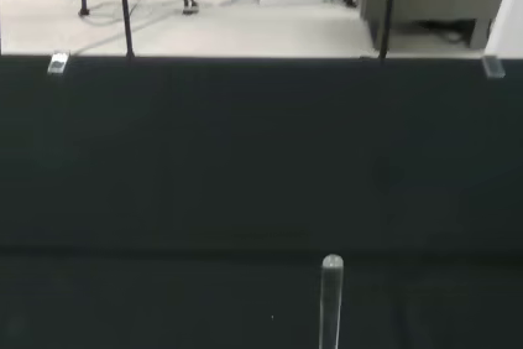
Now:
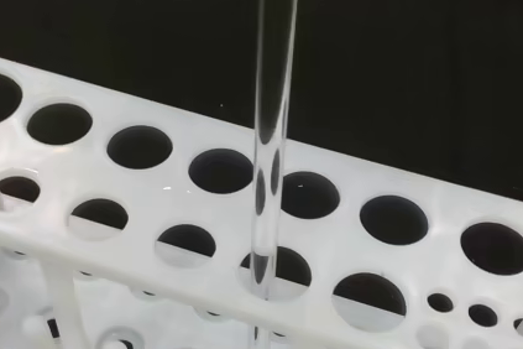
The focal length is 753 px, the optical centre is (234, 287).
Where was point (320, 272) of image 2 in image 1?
out of view
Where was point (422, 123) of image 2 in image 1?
out of view
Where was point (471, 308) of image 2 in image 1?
out of view
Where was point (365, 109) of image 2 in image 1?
out of view
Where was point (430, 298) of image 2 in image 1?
out of view
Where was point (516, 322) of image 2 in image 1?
out of view
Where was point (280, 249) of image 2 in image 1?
out of view
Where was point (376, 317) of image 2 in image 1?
out of view
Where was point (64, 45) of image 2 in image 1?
[138, 334]
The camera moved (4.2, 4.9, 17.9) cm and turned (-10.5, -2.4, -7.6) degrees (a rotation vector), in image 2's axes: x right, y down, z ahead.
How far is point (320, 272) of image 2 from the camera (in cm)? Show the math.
In image 1: out of view, so can't triangulate
Depth ≈ 22.1 cm
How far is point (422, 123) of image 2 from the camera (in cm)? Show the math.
In image 1: out of view, so can't triangulate
Depth ≈ 38.1 cm
